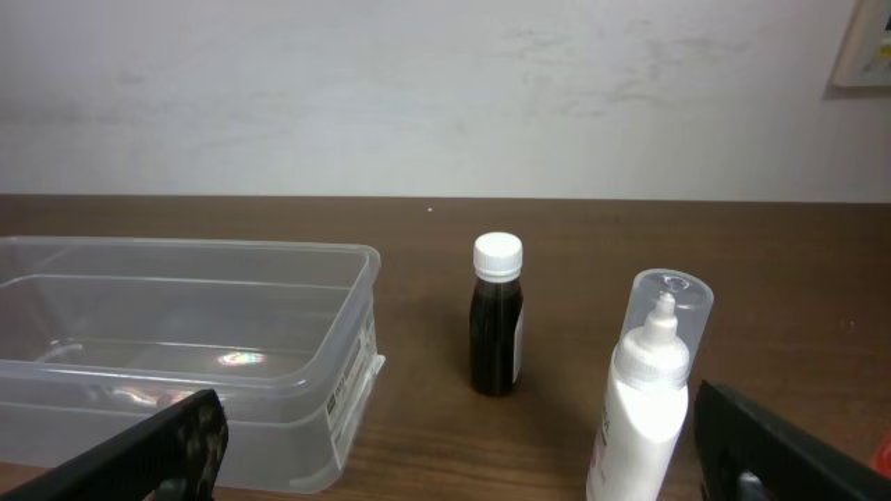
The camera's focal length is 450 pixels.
- Left or right: where is the white cap at (496,245) relative to the jaws?
- Going by the photo, right.
- What advance is still needed to bring the fingertips level with the white cap at (496,245)?
- 18 cm in the pointing direction.
- What's the z-distance of the dark bottle at (496,305) from the camera?
- Roughly 28 cm from the viewpoint.
- which way to nudge the arm for the white bottle at (645,408), left or right
- Right, no doubt.
